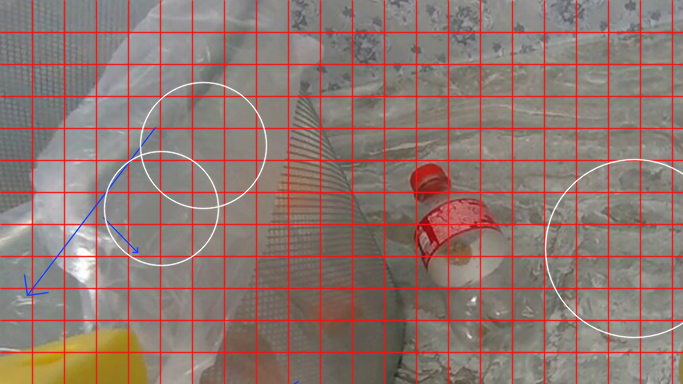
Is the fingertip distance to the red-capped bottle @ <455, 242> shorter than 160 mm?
no

